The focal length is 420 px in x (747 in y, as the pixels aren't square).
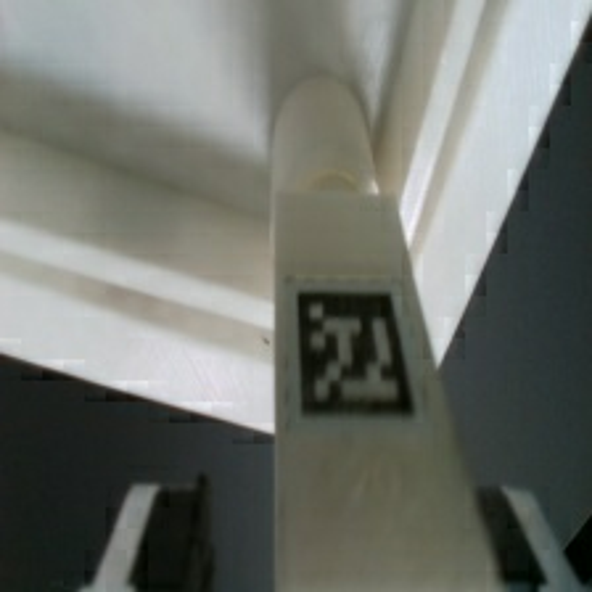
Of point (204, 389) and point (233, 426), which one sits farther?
point (233, 426)

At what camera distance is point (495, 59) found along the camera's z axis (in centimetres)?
10.7

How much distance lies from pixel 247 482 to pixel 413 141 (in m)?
0.138

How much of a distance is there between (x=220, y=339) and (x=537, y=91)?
102mm

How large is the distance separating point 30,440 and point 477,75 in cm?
20.6

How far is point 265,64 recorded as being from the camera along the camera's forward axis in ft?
0.432

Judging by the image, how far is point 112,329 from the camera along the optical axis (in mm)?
135

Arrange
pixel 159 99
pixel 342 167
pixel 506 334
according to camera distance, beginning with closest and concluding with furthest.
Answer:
pixel 342 167 → pixel 159 99 → pixel 506 334

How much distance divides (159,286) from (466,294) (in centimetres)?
9.8

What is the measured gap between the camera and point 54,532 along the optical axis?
0.738ft

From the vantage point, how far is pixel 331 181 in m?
0.113

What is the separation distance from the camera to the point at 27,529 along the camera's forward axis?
0.223 m

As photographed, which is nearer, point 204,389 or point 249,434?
point 204,389

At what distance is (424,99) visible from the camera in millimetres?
115

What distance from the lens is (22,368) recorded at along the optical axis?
179 millimetres

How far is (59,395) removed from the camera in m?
0.186

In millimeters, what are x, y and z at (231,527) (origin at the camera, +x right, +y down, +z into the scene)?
(-38, 73, 229)

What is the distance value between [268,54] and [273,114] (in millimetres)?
12

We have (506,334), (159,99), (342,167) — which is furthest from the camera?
(506,334)

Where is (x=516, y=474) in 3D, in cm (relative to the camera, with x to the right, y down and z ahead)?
(11.3, 5.4, 22.0)

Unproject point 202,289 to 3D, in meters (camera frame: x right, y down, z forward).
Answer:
(-0.031, 0.000, 0.131)

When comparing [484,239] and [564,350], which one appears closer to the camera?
[484,239]

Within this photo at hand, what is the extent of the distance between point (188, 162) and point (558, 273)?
0.147m
